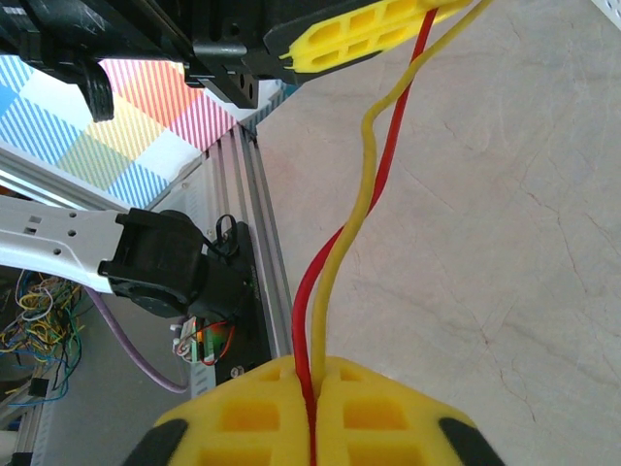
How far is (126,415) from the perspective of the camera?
48.0 cm

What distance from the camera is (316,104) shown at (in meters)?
0.51

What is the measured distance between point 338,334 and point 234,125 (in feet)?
1.39

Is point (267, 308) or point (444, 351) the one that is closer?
point (444, 351)

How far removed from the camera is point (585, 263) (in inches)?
9.48

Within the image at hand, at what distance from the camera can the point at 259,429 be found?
72 mm

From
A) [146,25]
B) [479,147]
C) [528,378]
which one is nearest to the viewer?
[146,25]

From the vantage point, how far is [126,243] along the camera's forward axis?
1.070 ft

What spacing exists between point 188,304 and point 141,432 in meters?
0.21

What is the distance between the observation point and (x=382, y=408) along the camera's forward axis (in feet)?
0.23

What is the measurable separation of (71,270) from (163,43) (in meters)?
0.27

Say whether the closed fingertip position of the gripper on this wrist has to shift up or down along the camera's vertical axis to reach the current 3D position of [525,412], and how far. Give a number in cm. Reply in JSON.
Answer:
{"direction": "down", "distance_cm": 7.2}

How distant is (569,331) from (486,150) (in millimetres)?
156

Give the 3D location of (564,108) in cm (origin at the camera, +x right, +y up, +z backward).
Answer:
(20.0, 9.7, -29.2)

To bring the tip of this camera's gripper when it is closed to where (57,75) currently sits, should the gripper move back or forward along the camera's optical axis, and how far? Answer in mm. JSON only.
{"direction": "forward", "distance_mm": 32}

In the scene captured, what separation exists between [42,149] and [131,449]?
1.498ft

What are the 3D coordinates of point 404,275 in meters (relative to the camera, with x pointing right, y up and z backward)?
(0.082, -0.034, -0.319)

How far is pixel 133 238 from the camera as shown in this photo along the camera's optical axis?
0.33 meters

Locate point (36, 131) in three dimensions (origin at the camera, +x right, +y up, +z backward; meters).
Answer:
(-0.401, 0.153, -0.562)

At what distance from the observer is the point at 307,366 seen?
0.08 metres

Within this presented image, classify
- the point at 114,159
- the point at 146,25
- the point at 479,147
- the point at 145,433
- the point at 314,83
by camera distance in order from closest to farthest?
the point at 146,25 → the point at 479,147 → the point at 145,433 → the point at 314,83 → the point at 114,159

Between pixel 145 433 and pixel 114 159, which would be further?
pixel 114 159

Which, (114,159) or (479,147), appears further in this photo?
(114,159)

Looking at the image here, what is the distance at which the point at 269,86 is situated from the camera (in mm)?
593

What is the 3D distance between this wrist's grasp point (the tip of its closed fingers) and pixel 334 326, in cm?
25.4

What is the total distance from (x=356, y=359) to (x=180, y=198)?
0.44 m

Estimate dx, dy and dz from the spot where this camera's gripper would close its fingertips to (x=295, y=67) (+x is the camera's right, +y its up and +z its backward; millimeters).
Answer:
(-5, 88, -28)
